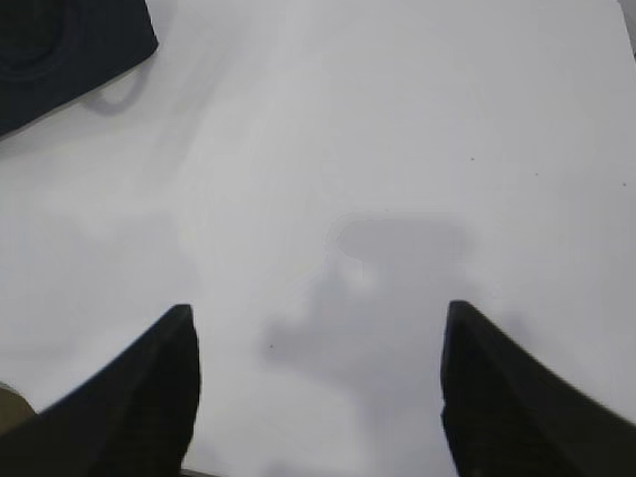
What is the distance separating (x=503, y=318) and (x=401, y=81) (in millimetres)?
245

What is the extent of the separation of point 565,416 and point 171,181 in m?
0.38

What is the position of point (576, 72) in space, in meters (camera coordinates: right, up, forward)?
(0.259, 0.166, 0.549)

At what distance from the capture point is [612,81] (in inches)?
21.57

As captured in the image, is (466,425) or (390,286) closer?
(466,425)

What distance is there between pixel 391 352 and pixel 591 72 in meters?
0.38

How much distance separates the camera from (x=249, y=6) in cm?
55.1

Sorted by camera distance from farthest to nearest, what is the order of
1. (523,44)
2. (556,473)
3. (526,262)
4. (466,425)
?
(523,44)
(526,262)
(466,425)
(556,473)

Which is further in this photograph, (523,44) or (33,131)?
(523,44)

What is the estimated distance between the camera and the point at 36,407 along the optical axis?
32.7 centimetres

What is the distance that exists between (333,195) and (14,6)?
0.24 meters

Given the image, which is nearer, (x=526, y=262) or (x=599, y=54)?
(x=526, y=262)

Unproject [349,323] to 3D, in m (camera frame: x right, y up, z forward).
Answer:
(0.021, -0.058, 0.376)

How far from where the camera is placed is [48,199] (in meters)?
0.40

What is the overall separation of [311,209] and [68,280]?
0.578ft

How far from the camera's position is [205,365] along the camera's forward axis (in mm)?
351

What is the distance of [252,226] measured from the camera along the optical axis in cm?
41.0

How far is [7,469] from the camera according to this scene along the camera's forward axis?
0.211 ft

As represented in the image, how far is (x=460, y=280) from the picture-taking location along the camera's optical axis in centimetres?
40.4

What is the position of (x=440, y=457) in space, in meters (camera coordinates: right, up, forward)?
(0.073, -0.131, 0.335)

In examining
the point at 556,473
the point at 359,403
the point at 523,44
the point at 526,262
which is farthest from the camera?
the point at 523,44

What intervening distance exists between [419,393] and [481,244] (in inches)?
5.16

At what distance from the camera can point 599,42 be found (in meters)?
0.58
